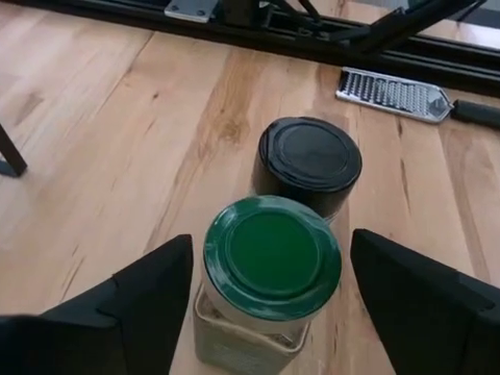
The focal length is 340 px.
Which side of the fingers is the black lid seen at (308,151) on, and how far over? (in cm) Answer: right 1.8 cm
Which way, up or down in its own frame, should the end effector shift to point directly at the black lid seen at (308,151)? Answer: up
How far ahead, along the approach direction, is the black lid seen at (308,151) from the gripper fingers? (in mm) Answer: 42 mm
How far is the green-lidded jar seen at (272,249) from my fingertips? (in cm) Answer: 0.2 cm
